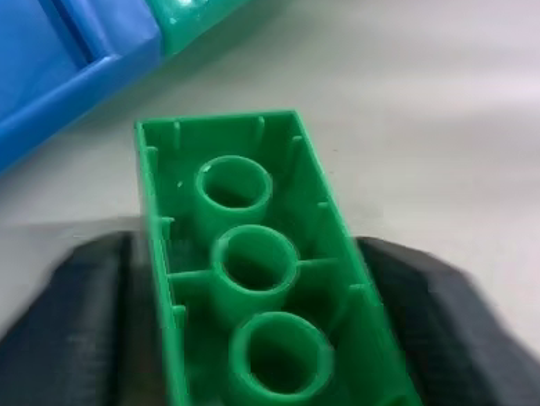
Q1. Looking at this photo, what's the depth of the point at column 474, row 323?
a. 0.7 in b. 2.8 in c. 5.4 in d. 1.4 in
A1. b.

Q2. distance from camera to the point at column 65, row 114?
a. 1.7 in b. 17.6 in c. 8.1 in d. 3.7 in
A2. d.

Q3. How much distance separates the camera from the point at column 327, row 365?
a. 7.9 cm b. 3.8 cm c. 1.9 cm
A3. a.

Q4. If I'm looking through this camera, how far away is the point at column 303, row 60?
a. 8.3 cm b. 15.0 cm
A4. b.

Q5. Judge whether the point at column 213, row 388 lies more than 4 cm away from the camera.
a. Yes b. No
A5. a.

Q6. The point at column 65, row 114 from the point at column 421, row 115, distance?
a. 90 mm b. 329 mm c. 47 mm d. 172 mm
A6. a.

